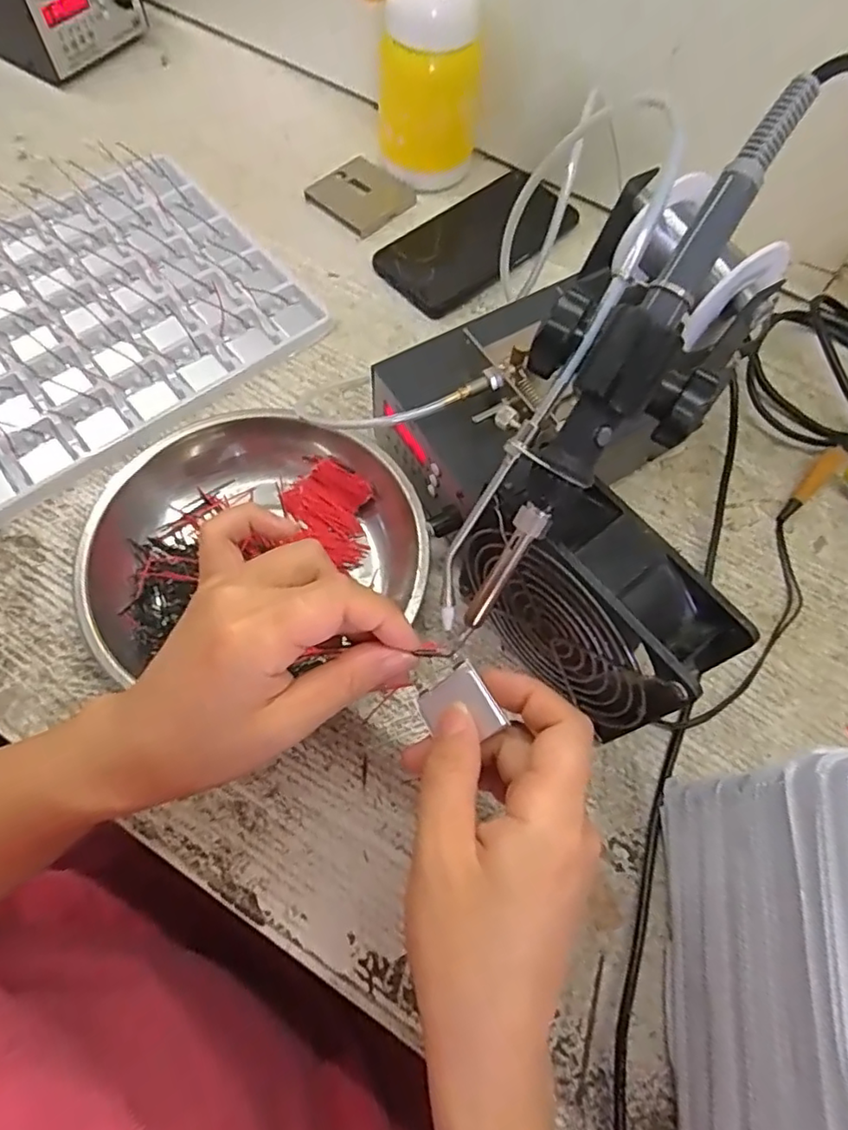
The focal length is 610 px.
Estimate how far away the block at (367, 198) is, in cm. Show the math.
Edge pixels: (304, 191), (416, 201)
Real span ≈ 9.2 cm
Apparent span = √((416 − 304)² + (201 − 191)²) = 112 px
Distance = focal length × real span ÷ apparent span = 610 × 9.2 ÷ 112 = 50.1 cm
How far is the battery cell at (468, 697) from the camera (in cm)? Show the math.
Edge pixels: (441, 679), (483, 741)
Real span ≈ 3.0 cm
Apparent span = √((483 − 441)² + (741 − 679)²) = 75 px
Distance = focal length × real span ÷ apparent span = 610 × 3.0 ÷ 75 = 24.4 cm
